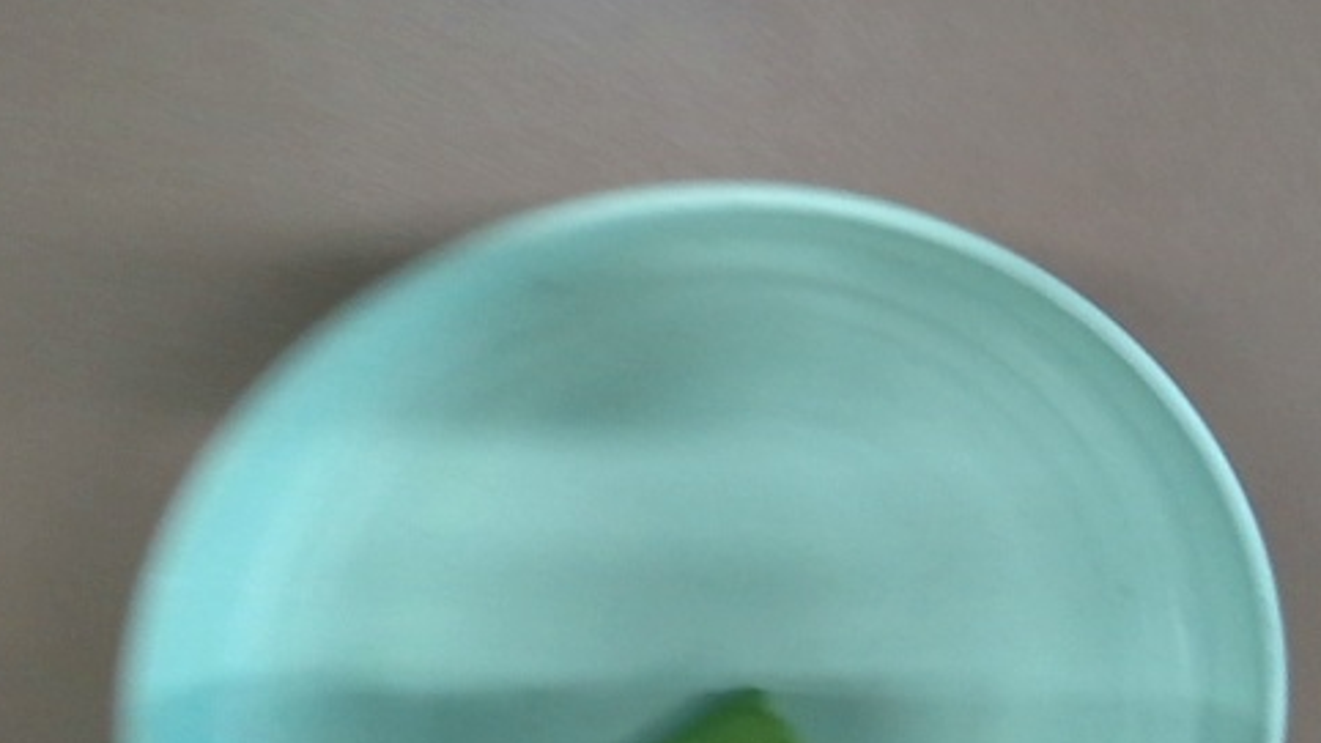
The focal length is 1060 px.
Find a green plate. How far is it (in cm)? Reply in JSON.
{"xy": [656, 451], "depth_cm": 19.0}
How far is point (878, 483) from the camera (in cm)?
19.6
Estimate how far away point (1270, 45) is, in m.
0.189
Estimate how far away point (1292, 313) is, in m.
0.201
